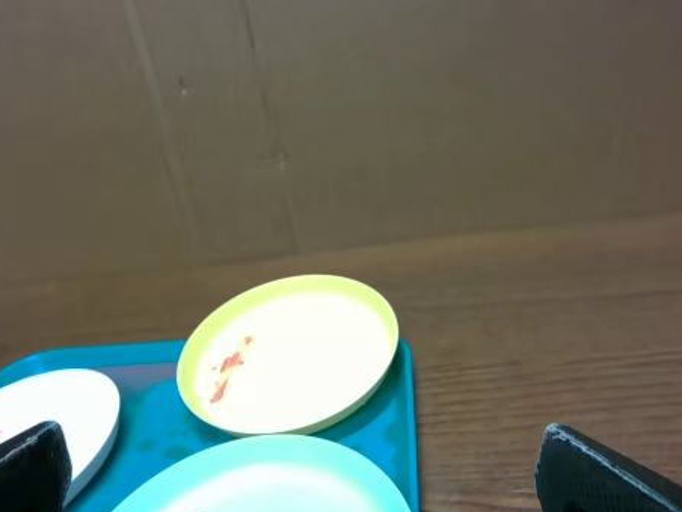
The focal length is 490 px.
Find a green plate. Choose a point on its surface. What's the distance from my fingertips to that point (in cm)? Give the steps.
Where the fingertips would meet: at (299, 450), depth ~ 9.5 cm
Green plate: at (291, 351), depth ~ 42.6 cm
Ahead = object depth - fingertip depth = 42.6 - 9.5 = 33.1 cm
Right of the fingertips ~ -0.7 cm
Down from the fingertips ~ 3.6 cm
Distance = sqrt(ahead**2 + right**2 + down**2) = sqrt(33.1**2 + (-0.7)**2 + 3.6**2) = 33.3 cm
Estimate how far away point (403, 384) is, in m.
0.367
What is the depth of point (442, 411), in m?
0.344
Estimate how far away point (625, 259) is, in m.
0.473
